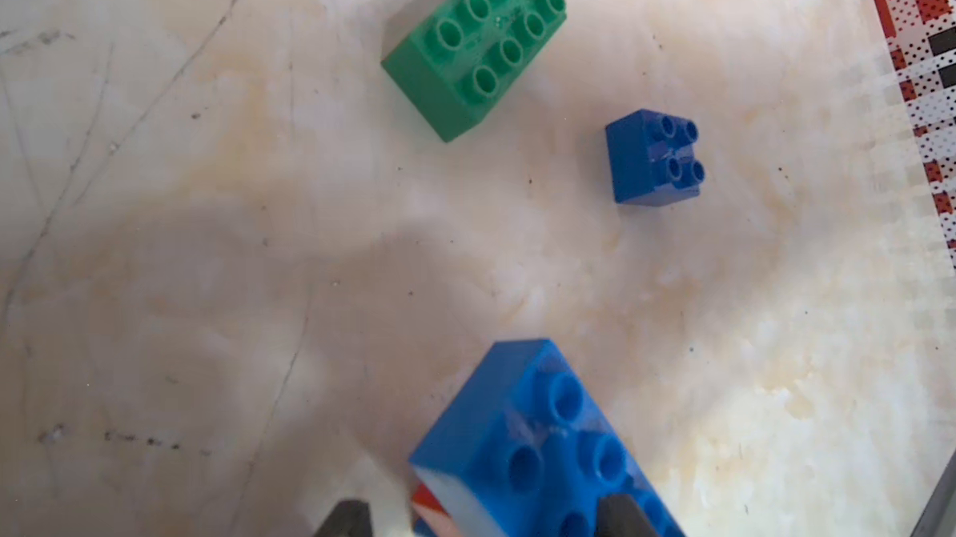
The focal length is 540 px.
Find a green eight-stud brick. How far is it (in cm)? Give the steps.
Pixel: (474, 41)
Endpoints: (447, 0), (517, 78)
Size in pixels = √((517 − 447)² + (78 − 0)²) = 105 px
Physical size ≈ 3.0 cm
Distance = focal length × physical size ÷ size in pixels = 540 × 3.0 ÷ 105 = 15.4 cm
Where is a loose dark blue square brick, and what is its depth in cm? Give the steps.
Pixel: (656, 156)
Endpoints: (609, 164), (695, 151)
Size in pixels = √((695 − 609)² + (164 − 151)²) = 87 px
Physical size ≈ 3.7 cm
Distance = focal length × physical size ÷ size in pixels = 540 × 3.7 ÷ 87 = 23.0 cm
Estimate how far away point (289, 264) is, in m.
0.139
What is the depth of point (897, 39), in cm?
53.1
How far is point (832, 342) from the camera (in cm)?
31.2
